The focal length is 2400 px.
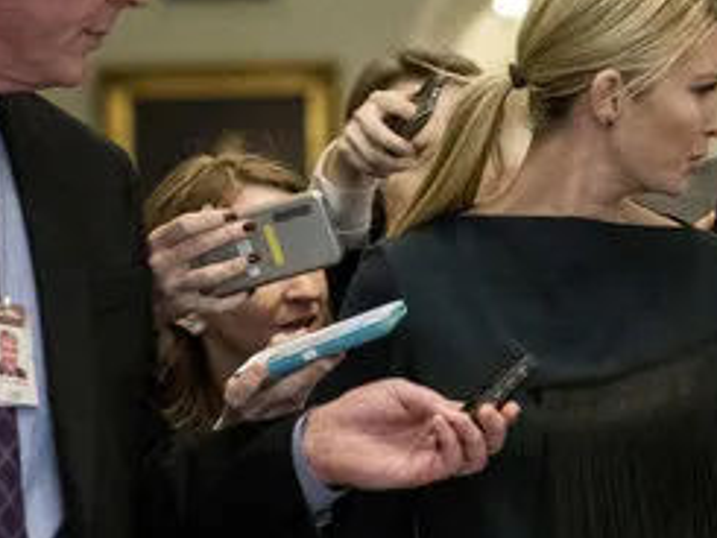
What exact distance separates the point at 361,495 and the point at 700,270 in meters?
0.47

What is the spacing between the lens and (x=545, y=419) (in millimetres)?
2652

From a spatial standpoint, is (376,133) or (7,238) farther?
(376,133)

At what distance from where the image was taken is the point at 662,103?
276 cm

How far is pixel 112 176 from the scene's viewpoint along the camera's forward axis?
2.69m

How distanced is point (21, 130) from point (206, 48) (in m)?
12.0

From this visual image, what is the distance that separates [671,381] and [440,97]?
896 millimetres

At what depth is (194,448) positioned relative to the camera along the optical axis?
8.69 feet

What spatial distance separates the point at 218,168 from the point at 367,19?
35.8 ft

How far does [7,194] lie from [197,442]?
35 centimetres

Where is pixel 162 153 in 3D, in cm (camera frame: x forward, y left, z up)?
(1447, 117, 69)

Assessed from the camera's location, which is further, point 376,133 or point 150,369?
point 376,133

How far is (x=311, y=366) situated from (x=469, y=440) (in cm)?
24

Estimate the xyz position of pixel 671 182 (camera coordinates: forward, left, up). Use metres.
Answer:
(2.79, -0.37, 0.10)

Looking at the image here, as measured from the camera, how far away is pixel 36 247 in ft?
8.24

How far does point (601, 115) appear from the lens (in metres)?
2.76

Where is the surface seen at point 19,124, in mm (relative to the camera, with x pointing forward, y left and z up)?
(2590, 360, 154)

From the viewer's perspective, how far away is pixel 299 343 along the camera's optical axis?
8.43ft

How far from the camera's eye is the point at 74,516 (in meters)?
2.42

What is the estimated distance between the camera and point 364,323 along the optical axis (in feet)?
8.31
